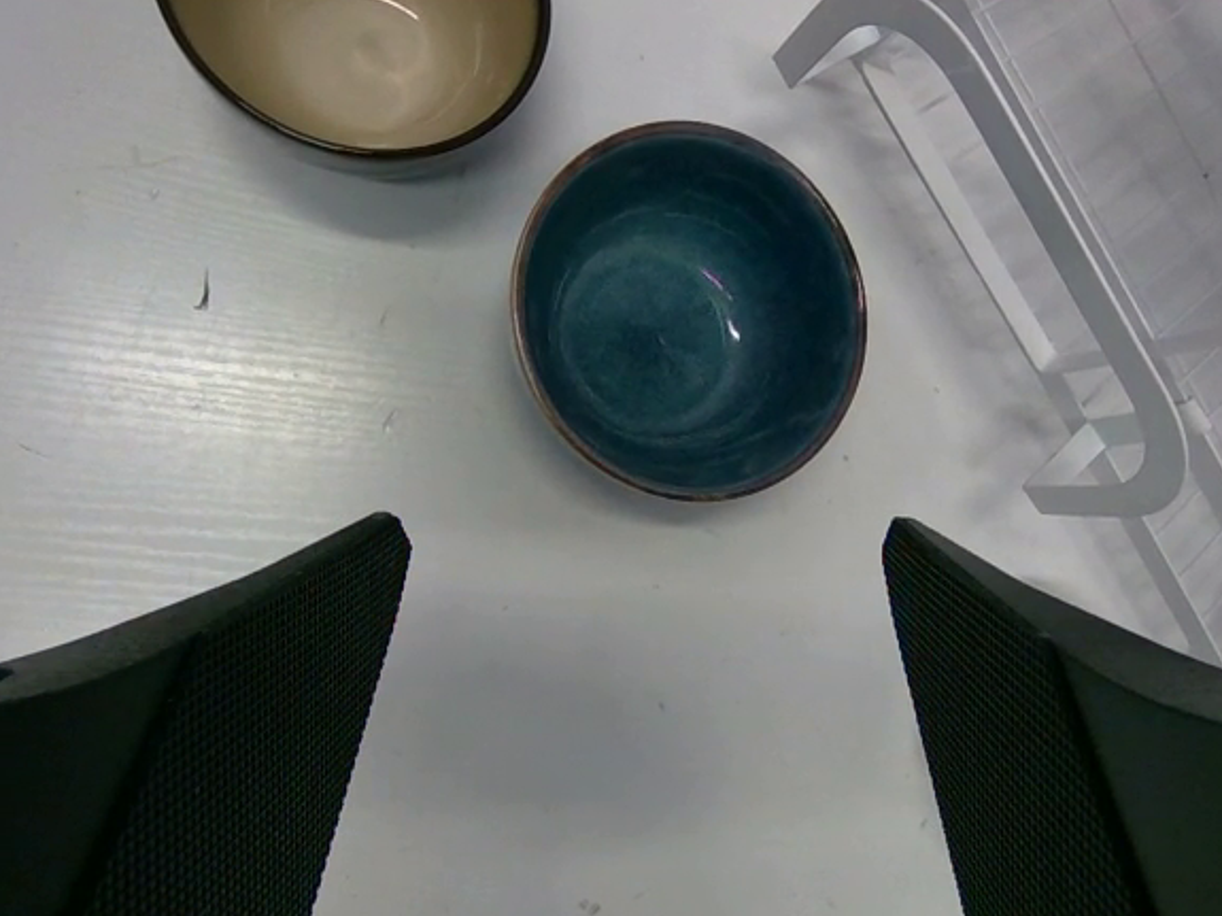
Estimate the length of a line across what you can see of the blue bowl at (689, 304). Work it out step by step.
Physical span: about 13.8 cm
Opposite edges: (688, 124), (688, 498)
Span in the image = 498 - 124 = 374 px
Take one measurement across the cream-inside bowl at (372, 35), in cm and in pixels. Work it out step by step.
Physical span: about 11.6 cm
Opposite edges: (175, 37), (547, 37)
Span in the image = 547 - 175 = 372 px
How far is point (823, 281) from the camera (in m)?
0.336
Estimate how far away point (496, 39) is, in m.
0.307
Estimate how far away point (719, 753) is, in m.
0.362
